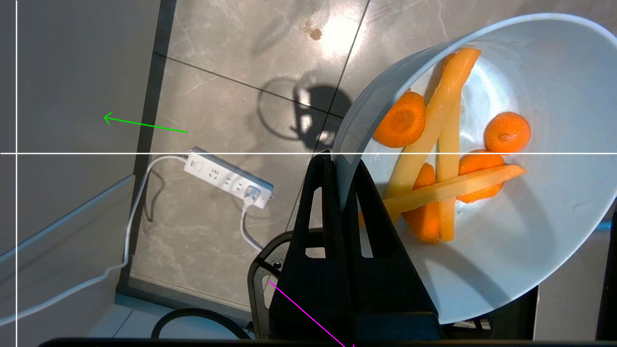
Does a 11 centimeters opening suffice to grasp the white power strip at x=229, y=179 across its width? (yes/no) Yes
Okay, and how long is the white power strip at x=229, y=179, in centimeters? 21.4 centimeters
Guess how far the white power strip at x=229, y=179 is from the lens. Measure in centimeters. 73.9 centimeters
